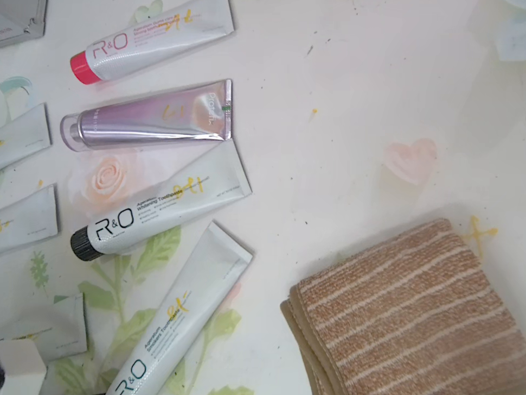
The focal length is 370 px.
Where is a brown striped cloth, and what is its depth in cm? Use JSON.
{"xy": [404, 327], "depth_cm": 23.6}
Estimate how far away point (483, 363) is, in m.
0.21
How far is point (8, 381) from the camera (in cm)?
19.7
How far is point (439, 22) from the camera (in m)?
0.28
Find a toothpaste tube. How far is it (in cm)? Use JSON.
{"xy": [194, 24], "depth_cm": 34.5}
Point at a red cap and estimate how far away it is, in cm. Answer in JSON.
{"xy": [78, 62], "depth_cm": 36.1}
